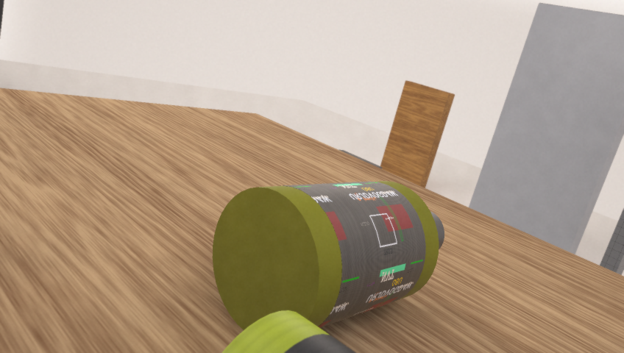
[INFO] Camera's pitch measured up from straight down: 76 deg
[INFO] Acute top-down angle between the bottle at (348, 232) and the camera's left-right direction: 47 deg
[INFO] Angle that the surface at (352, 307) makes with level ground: 70 deg
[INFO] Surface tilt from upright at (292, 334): 82 deg
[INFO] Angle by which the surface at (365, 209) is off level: 28 deg
